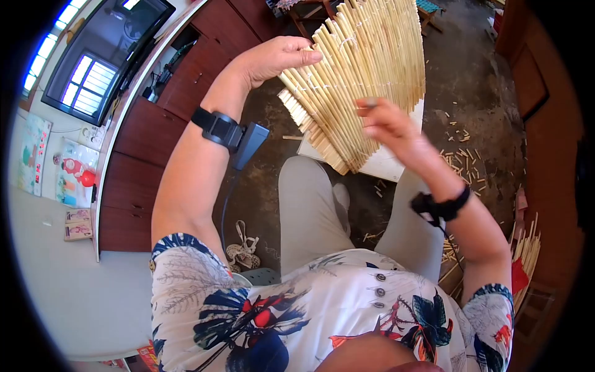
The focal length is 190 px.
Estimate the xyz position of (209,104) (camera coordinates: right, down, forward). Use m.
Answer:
(-0.108, -0.096, 0.199)

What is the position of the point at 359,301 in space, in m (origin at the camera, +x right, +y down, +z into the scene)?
(0.075, 0.147, 0.196)

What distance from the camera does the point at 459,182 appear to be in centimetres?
19.7

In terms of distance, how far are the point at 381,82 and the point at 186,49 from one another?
125.1 centimetres

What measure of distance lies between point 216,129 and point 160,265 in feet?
0.559

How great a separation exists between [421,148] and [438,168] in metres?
0.037

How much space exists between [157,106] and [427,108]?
1418 mm

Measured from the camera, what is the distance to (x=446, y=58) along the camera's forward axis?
692mm

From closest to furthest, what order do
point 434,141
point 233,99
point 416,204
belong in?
1. point 233,99
2. point 416,204
3. point 434,141

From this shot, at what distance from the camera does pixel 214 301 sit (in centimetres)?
15.6

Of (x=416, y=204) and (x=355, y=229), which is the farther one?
(x=355, y=229)

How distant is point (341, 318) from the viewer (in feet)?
0.558

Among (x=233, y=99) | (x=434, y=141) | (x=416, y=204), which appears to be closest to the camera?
(x=233, y=99)

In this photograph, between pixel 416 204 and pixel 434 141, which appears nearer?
pixel 416 204

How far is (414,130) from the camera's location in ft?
0.681

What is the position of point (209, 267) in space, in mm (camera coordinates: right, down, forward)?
(-105, 98, 191)

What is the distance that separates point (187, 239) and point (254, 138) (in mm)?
154

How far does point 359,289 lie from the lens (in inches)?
8.34

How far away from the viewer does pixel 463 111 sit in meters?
0.679

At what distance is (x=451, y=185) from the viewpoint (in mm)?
199

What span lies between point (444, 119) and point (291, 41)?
933mm

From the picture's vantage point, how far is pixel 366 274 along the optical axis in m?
0.236
